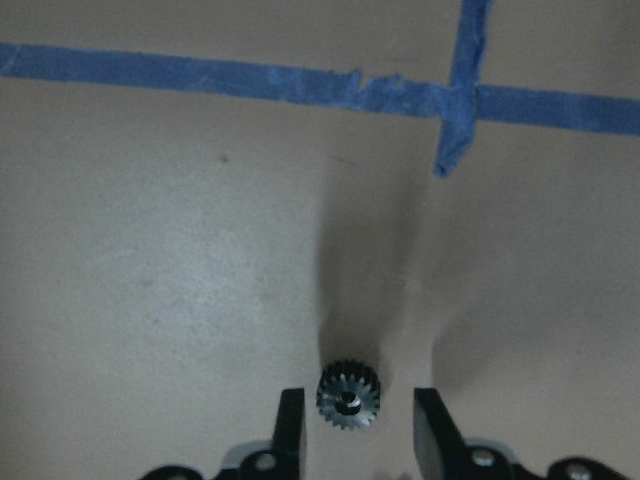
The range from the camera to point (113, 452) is 0.19 metres.
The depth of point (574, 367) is 0.16 metres.
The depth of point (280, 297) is 0.16 metres.
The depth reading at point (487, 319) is 0.16 metres.
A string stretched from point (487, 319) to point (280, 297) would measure 0.07 metres.
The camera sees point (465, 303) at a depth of 0.16 metres.
